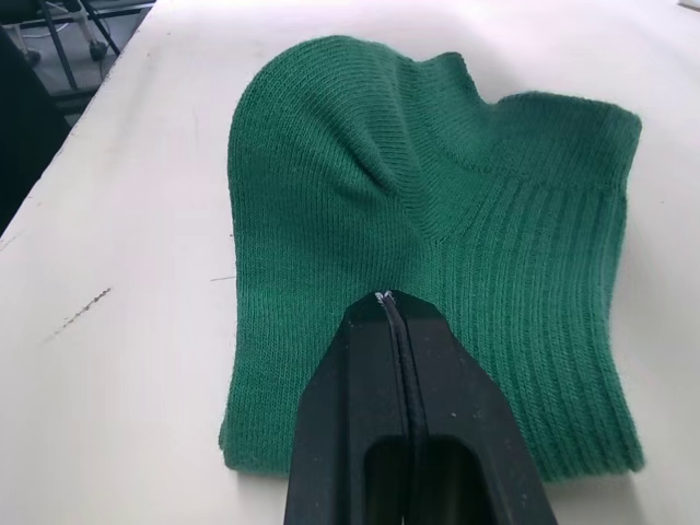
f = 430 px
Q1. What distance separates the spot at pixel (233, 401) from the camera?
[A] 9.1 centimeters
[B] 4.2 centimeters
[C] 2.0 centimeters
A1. [A]

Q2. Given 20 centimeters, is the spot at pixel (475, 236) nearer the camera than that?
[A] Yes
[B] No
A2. [A]

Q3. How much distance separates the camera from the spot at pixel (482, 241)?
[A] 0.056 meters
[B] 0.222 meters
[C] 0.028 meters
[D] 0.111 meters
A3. [D]

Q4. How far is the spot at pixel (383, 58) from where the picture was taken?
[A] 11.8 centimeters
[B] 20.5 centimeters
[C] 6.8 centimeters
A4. [A]

